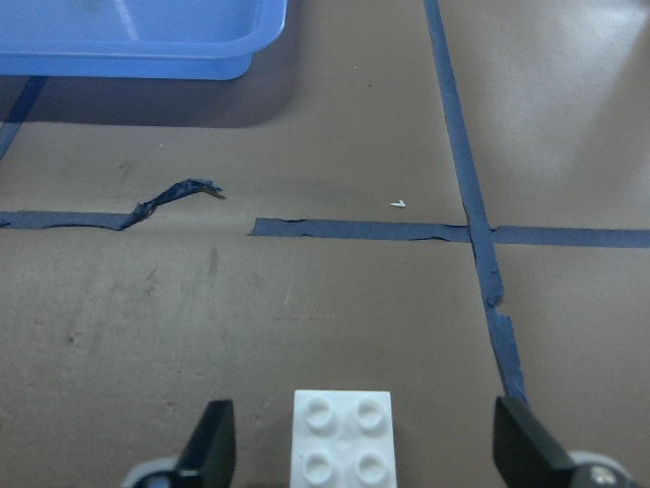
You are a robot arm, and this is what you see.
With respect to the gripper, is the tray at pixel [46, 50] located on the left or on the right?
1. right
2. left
2. left
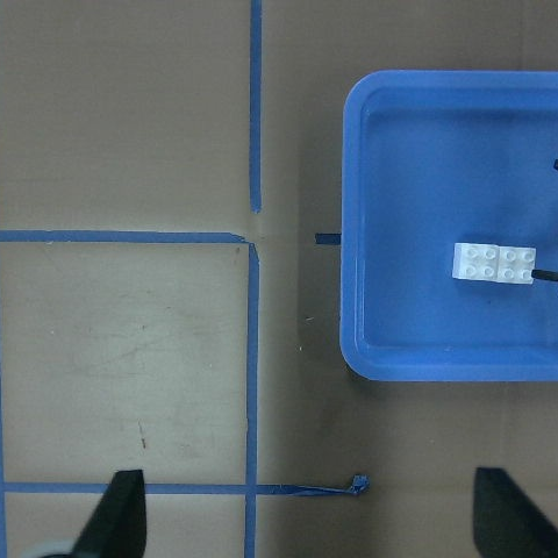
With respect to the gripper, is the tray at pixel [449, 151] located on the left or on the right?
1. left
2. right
2. right
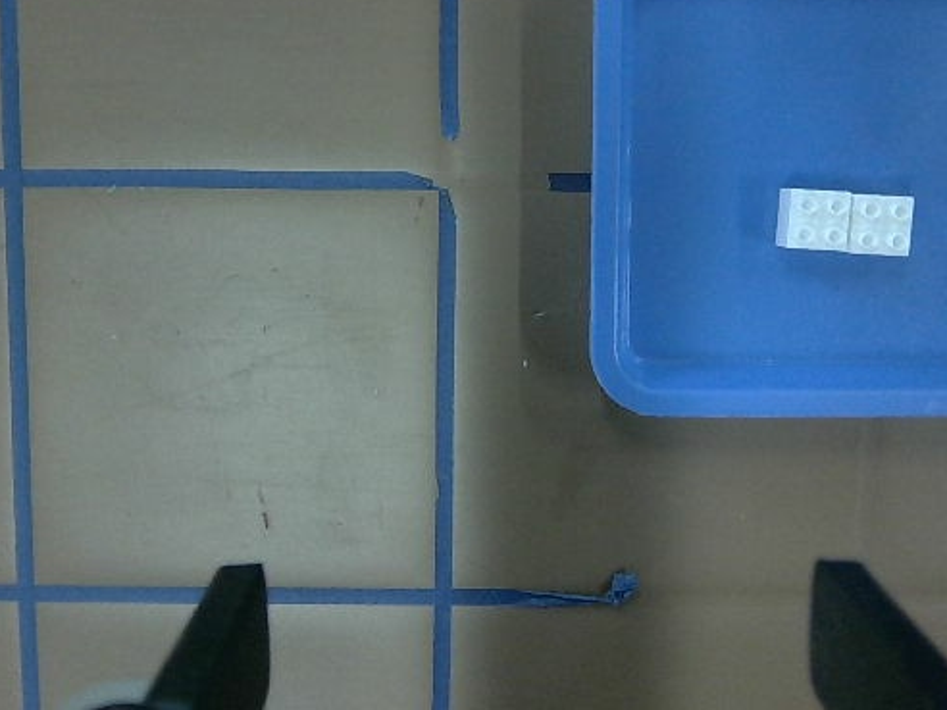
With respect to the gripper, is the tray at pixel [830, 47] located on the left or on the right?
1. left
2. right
2. right
